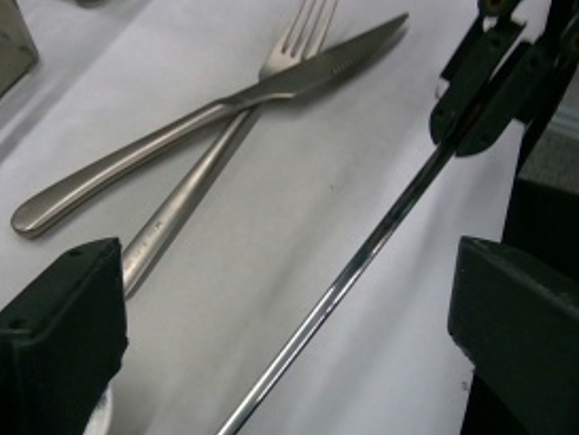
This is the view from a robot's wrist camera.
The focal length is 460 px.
| depth of the fork near (227, 145) | 9 inches |
| direct distance the point at (372, 327)–the fork near (227, 145) | 4 inches |
| the point at (372, 327) camera depth | 7 inches |
| the knife near (206, 126) depth value | 9 inches |
| the point at (490, 96) depth (from camera) | 6 inches |
| the point at (312, 266) distance to camera | 8 inches |
